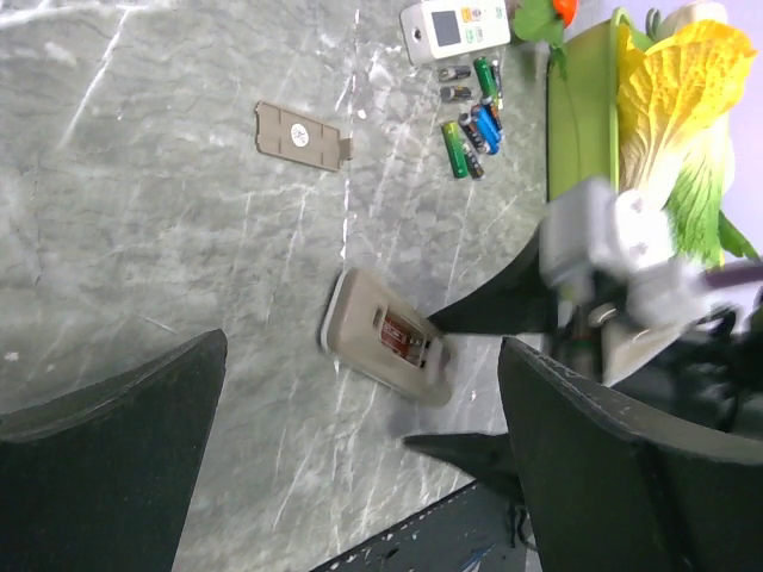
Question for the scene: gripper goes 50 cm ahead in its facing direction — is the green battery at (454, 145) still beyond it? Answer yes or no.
No.
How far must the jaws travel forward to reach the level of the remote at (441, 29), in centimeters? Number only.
25.3
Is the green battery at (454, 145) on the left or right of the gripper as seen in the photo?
right
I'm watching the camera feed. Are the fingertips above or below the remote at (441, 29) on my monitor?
Below.
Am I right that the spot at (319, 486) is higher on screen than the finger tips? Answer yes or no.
No.
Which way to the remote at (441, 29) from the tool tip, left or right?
right
